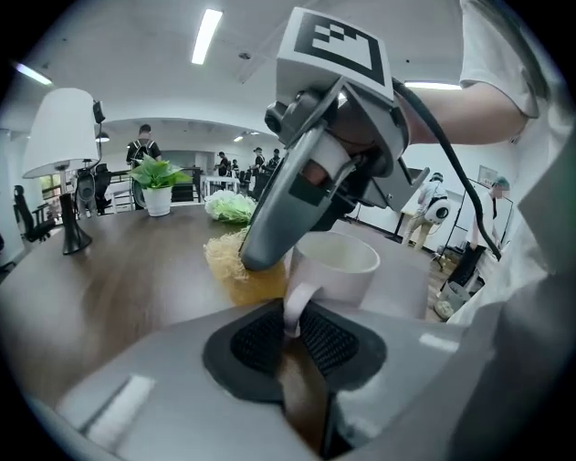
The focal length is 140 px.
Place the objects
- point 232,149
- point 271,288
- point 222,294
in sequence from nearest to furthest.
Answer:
point 271,288 → point 222,294 → point 232,149

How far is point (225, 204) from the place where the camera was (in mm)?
395

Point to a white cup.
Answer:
(339,267)

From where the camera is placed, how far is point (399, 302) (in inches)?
6.63

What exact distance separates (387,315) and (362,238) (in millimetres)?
313

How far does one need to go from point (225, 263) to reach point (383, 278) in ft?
0.903

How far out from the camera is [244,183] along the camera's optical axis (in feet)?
11.769

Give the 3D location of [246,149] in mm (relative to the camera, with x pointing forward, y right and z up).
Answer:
(4297, -1433, 2836)

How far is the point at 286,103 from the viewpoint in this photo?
4.06 inches

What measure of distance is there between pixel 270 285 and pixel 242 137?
536.9 centimetres

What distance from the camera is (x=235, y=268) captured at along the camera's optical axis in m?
0.108

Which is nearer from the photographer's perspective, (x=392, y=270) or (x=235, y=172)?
(x=392, y=270)

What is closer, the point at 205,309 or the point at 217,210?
the point at 205,309

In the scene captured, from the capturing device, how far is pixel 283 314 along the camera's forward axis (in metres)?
0.077

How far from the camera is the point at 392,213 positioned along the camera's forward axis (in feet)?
10.086

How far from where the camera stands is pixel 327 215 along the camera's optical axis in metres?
0.141

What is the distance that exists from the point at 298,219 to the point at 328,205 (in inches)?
0.92

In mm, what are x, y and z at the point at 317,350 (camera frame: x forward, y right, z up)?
(59, 16, -65)
